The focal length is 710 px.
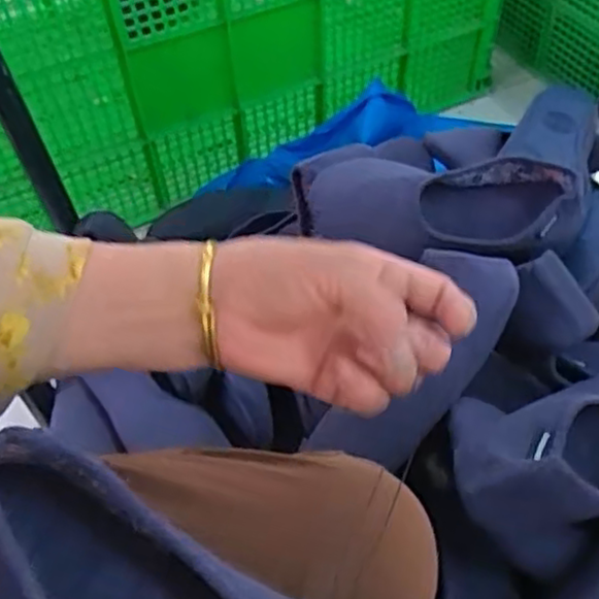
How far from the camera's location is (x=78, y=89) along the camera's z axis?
36.63 inches

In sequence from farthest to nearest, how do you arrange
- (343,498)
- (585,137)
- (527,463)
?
(585,137) > (527,463) > (343,498)

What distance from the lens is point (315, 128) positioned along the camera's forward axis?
117.8 centimetres

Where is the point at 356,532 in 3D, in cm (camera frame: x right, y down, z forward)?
(2.9, 11.7, 36.4)

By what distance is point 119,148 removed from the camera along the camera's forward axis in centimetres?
103.2

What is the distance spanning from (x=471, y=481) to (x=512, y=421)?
0.073 meters

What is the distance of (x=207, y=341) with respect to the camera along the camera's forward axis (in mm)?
344

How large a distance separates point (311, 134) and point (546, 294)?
0.707 metres

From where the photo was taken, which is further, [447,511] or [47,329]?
[447,511]

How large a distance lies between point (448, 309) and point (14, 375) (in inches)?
8.21

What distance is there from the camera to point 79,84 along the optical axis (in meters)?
0.926

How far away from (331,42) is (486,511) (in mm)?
804

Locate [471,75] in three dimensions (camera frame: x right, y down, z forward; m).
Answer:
(0.315, -0.409, 1.264)

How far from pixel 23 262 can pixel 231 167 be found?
870mm

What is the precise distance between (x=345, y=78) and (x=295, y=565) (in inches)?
36.08

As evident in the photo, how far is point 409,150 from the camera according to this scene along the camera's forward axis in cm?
75.3

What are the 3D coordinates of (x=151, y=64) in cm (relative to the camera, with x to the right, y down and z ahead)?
(-19.6, -31.3, 94.9)

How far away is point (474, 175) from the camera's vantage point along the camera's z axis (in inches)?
24.53

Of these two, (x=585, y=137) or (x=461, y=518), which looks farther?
(x=585, y=137)

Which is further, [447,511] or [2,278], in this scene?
[447,511]

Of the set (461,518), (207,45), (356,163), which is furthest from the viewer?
(207,45)

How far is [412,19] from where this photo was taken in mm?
1116

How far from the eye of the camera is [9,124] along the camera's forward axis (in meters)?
0.743
